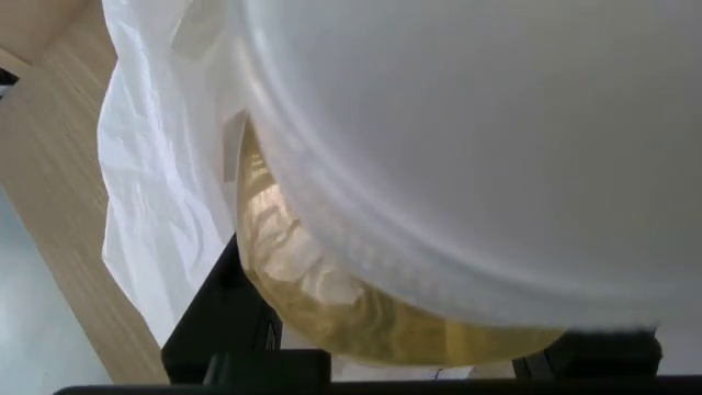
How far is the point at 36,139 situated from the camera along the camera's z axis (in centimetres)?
34.1

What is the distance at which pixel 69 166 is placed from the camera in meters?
0.315

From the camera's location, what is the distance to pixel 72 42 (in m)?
0.379

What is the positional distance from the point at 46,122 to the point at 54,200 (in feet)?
0.310

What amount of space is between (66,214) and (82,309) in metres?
0.088

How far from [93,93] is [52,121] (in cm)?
5.1

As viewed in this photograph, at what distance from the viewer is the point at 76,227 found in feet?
0.942

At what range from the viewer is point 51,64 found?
0.378 m

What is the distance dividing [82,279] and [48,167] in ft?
0.416

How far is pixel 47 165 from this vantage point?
32.4 cm

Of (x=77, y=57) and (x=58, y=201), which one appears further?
(x=77, y=57)

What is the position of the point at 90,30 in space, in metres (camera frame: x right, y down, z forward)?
(-0.276, -0.177, 0.377)

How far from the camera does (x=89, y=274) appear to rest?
267mm

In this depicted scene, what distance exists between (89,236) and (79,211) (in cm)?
2.9

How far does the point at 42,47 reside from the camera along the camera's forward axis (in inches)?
15.59

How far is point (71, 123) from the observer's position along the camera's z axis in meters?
0.333

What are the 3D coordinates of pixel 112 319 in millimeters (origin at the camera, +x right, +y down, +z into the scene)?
(-166, 87, 248)

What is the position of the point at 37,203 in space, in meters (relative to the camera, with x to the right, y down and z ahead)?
(-0.274, 0.007, 0.311)

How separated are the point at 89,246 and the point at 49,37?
0.277m
